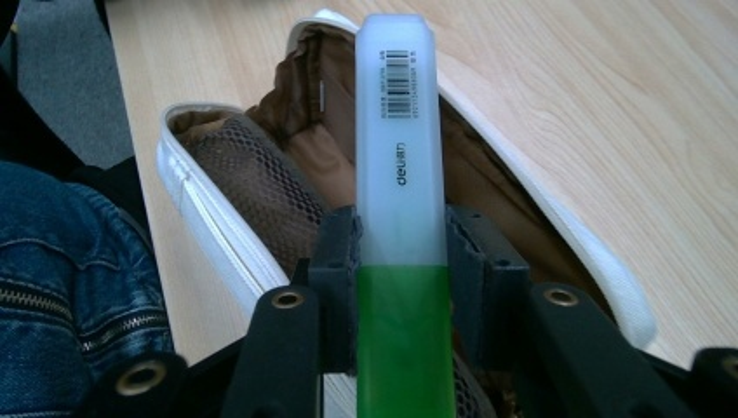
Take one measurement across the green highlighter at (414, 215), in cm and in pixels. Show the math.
Physical size ≈ 1.8 cm
Endpoints: (361, 216), (445, 215)
Apparent size = √((445 - 361)² + (216 - 215)²) = 84 px
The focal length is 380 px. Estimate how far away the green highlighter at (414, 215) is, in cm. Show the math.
Depth = focal length · physical size / apparent size = 380 · 1.8 / 84 = 8.1 cm
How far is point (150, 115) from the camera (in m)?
0.282
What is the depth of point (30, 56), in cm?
121.2
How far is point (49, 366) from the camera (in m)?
0.191
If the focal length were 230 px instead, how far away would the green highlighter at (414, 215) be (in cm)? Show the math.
Depth = focal length · physical size / apparent size = 230 · 1.8 / 84 = 4.9 cm
